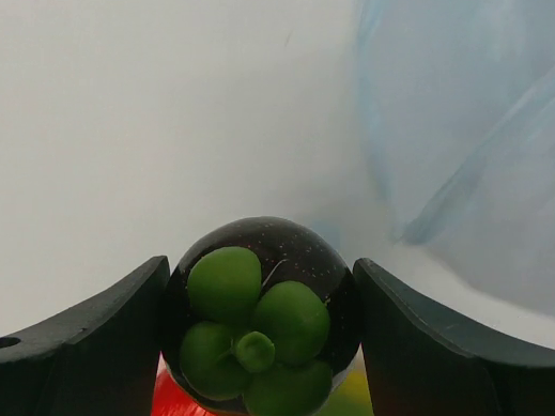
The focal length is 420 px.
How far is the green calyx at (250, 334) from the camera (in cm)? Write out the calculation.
Real size ≈ 3.8 cm
Edges: (190, 328), (324, 342)
Apparent size = √((324 - 190)² + (342 - 328)²) = 135 px
Distance from the camera = focal length · real size / apparent size = 420 · 3.8 / 135 = 11.8 cm
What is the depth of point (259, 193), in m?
0.294
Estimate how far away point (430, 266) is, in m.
0.296
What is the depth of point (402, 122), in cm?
29.2
